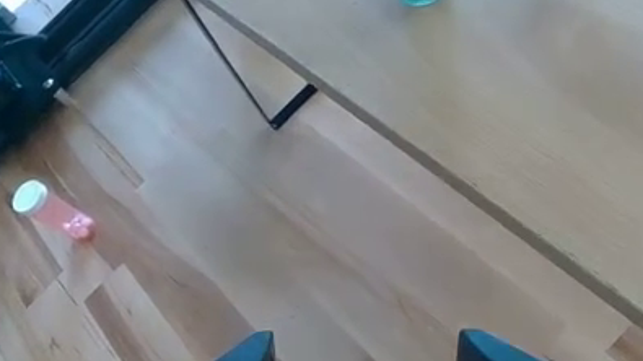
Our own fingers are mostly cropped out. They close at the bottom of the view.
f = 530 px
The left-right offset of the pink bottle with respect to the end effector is 224 millimetres to the left.
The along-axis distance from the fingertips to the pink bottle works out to 281 millimetres.
